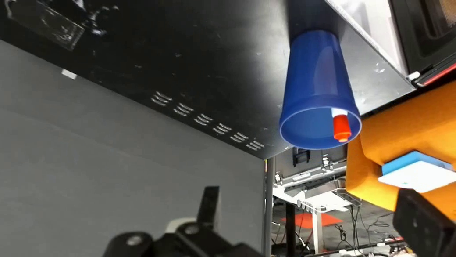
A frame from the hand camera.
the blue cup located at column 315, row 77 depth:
33.4 cm
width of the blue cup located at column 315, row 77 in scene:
7.2 cm
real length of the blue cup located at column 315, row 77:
13.9 cm
